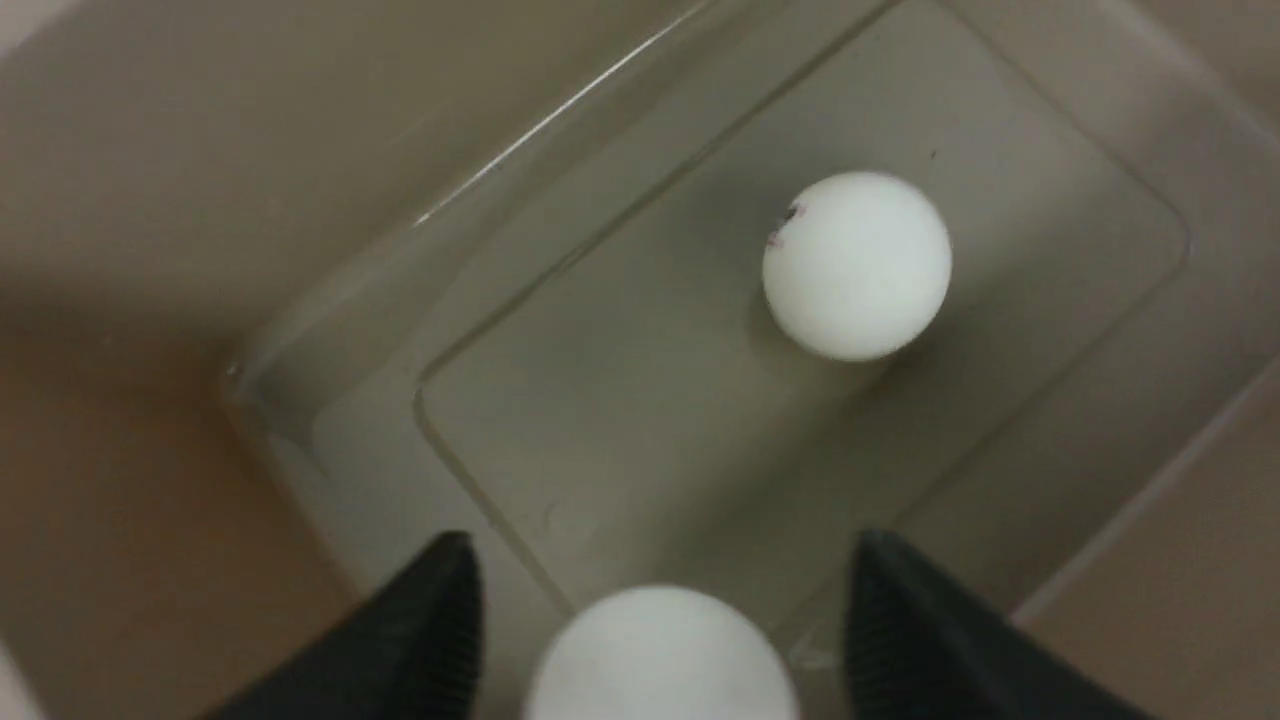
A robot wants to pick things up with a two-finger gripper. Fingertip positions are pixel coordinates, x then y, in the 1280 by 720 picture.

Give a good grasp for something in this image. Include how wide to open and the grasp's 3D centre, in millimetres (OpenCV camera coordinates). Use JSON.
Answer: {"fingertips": [[732, 229], [962, 351]], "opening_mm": 61, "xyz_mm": [48, -20, 216]}

